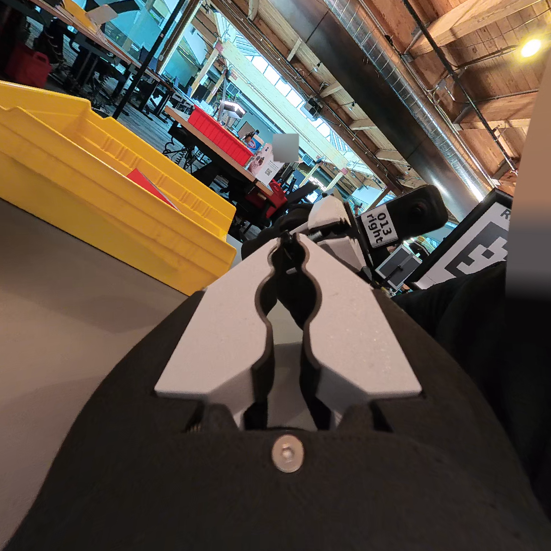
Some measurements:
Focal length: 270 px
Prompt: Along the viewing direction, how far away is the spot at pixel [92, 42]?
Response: 263.2cm

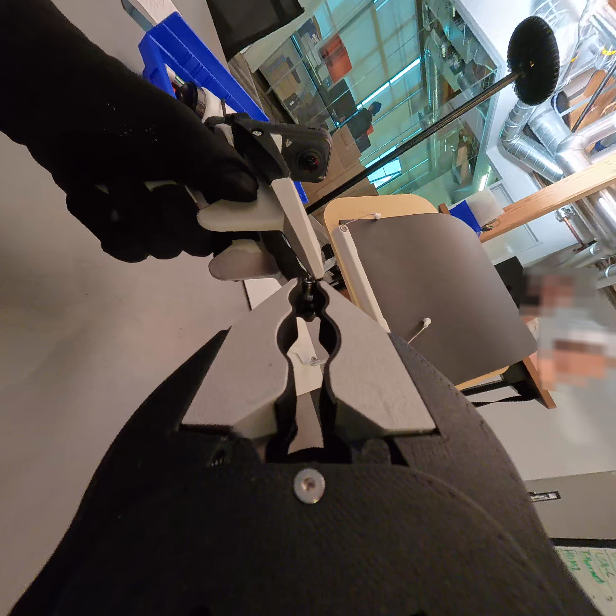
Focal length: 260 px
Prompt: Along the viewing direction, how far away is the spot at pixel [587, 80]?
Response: 291.4cm

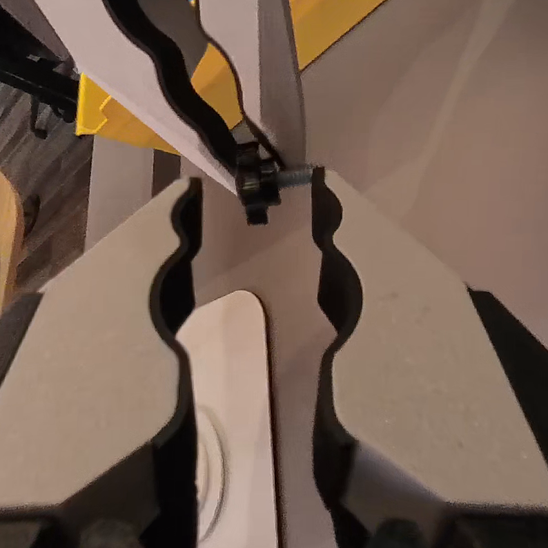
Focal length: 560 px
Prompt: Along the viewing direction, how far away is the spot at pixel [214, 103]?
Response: 38.7cm

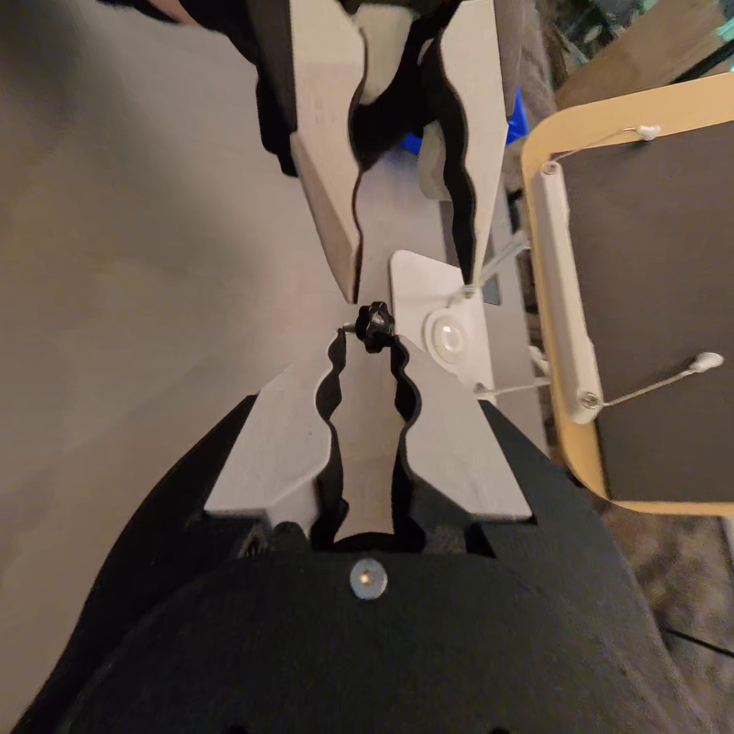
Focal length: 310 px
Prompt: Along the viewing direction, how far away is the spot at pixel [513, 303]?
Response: 51.8cm

